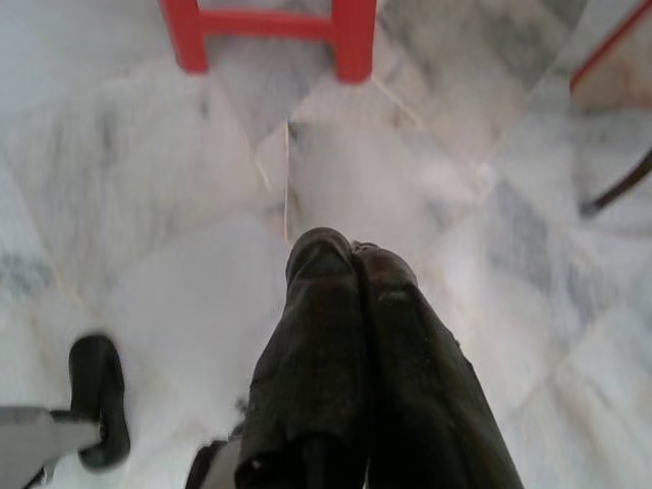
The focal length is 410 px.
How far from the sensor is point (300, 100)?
0.703 meters

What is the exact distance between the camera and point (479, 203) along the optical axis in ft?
2.267

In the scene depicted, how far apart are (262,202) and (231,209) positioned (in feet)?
0.164

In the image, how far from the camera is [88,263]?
0.647 metres

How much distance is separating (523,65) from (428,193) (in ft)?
0.996

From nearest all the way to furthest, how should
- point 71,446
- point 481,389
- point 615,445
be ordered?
1. point 481,389
2. point 71,446
3. point 615,445

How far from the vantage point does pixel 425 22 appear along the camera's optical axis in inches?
29.30

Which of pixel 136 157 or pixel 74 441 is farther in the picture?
pixel 136 157

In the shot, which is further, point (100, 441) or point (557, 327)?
point (557, 327)

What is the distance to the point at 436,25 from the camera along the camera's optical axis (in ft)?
2.444

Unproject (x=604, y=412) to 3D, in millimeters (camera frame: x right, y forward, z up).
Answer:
(438, 653, -268)

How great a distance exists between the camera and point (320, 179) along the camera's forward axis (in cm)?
68.1

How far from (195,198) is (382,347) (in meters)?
0.652

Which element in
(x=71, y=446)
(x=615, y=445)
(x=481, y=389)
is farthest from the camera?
(x=615, y=445)

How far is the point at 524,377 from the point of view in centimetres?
65.4

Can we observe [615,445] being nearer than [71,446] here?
No

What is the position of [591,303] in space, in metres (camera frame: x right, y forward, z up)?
(0.432, 0.676, -0.100)

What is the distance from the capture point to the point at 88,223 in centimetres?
65.8

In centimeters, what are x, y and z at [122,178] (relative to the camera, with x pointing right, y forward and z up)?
(-33.0, 67.2, 10.2)

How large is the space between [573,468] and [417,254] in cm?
40.3

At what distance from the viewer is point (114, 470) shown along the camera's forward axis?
23.75 inches

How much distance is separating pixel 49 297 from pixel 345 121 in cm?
54.6

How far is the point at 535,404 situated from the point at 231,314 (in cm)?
49.4
